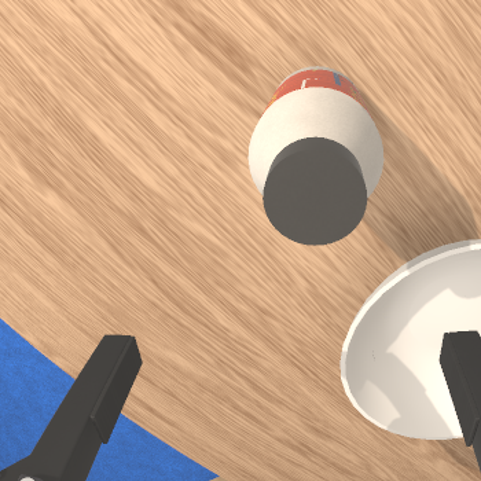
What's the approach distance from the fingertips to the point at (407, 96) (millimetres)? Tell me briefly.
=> Approx. 139 mm.
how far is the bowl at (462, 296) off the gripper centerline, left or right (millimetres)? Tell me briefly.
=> Just about 107 mm right.
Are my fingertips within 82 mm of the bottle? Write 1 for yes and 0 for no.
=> 1
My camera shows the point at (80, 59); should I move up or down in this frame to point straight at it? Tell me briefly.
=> In the picture, up.
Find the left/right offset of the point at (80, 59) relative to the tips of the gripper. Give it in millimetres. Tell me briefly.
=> About 125 mm left.
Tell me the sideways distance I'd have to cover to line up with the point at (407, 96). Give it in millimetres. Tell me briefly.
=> 58 mm right.
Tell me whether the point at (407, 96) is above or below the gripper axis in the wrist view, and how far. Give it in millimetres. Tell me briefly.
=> I'd say 56 mm up.
